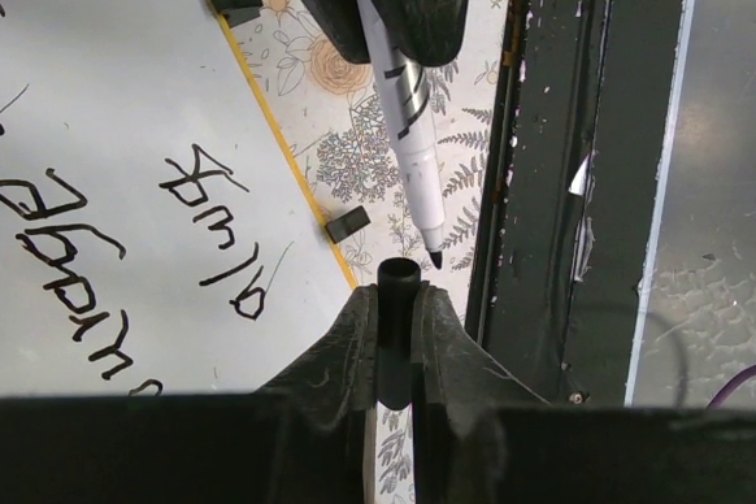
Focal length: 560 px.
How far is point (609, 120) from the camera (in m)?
0.41
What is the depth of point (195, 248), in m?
0.27
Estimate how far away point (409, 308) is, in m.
0.13
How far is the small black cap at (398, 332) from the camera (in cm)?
13.6
